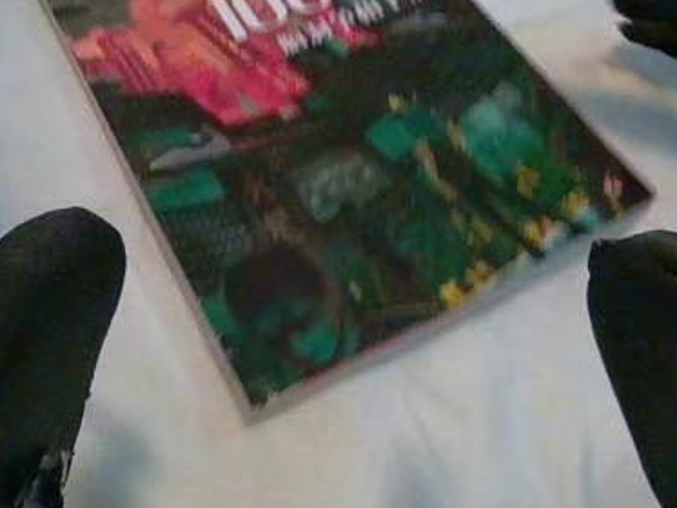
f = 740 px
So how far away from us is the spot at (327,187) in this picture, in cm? 24.3cm
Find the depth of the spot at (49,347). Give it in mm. 76mm
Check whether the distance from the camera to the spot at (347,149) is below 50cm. Yes
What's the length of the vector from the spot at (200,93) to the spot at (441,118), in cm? 8.5cm
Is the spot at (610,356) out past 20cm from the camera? No
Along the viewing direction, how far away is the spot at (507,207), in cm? 24.5cm
